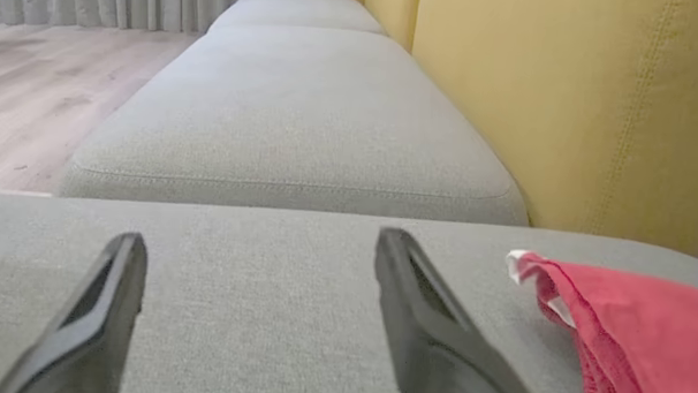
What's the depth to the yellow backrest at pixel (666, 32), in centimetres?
57cm.
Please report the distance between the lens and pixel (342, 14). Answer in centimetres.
195cm.
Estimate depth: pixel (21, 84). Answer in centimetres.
211cm.
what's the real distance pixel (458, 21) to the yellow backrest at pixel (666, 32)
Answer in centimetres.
63cm.
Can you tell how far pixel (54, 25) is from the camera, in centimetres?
337cm.
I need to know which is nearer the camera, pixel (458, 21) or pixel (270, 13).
Pixel (458, 21).
